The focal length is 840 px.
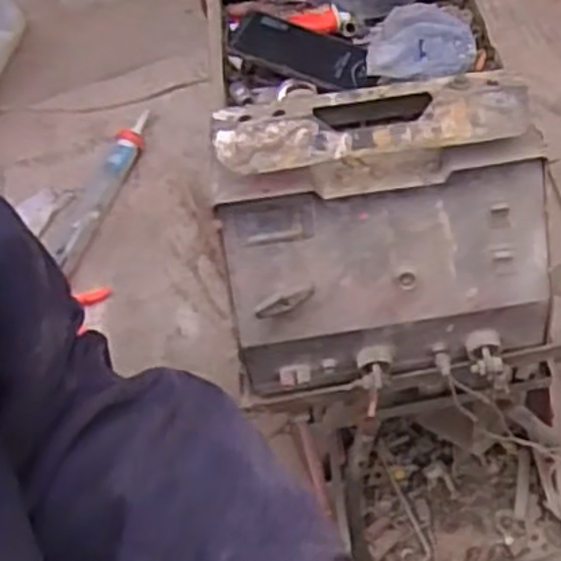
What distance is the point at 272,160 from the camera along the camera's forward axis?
2.676ft

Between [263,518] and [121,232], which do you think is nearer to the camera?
[263,518]

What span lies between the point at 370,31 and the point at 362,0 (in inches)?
1.45

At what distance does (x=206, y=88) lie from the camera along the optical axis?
197.2 cm

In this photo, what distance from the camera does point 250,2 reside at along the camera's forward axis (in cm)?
102.8

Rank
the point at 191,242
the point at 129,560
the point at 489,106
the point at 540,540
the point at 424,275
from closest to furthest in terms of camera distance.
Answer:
1. the point at 129,560
2. the point at 489,106
3. the point at 424,275
4. the point at 540,540
5. the point at 191,242

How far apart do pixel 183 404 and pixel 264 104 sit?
1.644 ft

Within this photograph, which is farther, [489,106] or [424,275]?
[424,275]

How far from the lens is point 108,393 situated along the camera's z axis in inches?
16.04

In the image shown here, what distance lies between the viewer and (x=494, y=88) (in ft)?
2.681

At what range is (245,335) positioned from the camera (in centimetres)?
92.3

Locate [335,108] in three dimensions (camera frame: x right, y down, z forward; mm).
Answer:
(56, -178, 858)

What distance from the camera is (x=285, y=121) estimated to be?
2.710 feet

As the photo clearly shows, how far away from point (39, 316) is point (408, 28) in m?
0.634

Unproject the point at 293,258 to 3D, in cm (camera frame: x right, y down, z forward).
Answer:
(1.5, -2.4, 90.0)

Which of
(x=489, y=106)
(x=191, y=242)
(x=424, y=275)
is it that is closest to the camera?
(x=489, y=106)

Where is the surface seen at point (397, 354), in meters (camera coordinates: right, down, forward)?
(0.134, 0.083, 0.970)

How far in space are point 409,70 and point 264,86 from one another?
0.556 feet

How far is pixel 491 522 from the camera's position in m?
1.368

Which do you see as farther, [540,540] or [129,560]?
[540,540]

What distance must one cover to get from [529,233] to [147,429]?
576 millimetres

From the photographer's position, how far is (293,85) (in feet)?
2.944

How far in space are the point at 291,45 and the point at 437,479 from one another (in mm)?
802
